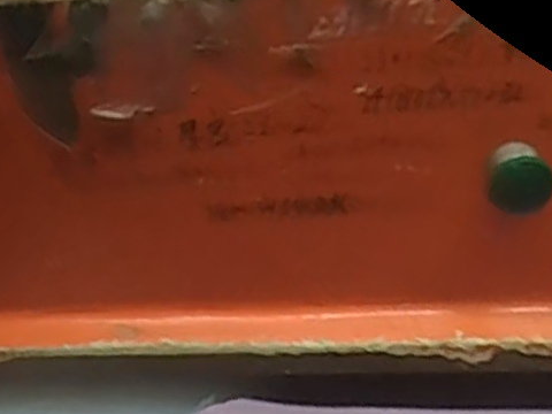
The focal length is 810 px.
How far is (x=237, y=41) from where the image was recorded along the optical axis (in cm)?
42.7

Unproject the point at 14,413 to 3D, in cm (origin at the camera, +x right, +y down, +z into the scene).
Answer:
(-19.8, 15.6, 59.3)

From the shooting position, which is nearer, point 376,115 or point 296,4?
point 296,4

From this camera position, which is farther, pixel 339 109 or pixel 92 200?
pixel 92 200

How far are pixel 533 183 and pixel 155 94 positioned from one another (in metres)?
0.211

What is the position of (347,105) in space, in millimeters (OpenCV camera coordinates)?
(39, -56, 455)

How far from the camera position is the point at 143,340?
52.6 cm

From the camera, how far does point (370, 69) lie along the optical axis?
17.41 inches

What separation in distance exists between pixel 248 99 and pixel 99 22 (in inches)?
3.55

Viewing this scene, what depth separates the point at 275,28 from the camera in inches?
16.69

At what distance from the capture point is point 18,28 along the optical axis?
0.419 meters

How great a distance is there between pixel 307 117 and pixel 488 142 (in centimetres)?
10.2

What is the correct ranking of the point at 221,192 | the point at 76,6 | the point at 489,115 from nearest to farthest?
1. the point at 76,6
2. the point at 489,115
3. the point at 221,192

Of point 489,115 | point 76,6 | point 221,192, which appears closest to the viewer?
point 76,6

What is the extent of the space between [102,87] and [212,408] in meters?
0.228

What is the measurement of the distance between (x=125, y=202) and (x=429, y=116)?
19.4cm

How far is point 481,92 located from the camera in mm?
448

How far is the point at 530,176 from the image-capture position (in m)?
0.451

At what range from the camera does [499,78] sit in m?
0.445

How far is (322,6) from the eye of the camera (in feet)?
1.378

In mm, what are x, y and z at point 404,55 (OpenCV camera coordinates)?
(67, -79, 435)

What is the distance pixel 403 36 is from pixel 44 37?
18.9 cm
